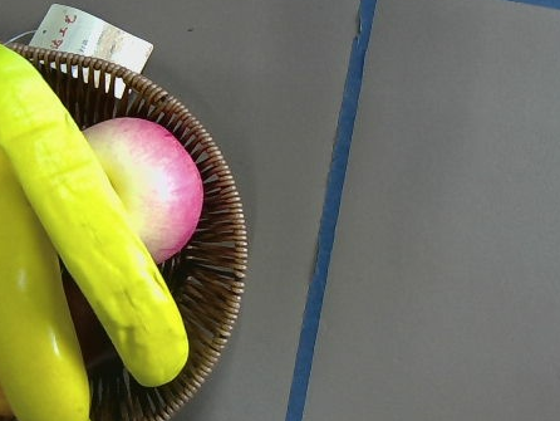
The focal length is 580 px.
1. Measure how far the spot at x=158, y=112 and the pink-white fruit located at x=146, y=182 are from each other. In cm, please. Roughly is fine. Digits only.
6
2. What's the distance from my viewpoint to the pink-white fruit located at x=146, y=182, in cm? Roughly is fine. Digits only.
29
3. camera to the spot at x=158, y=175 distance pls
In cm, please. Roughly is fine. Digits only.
29
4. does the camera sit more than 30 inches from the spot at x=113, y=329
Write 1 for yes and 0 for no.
0
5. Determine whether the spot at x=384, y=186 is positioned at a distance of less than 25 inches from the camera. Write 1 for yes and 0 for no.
1
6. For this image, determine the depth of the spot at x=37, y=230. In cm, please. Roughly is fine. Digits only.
28
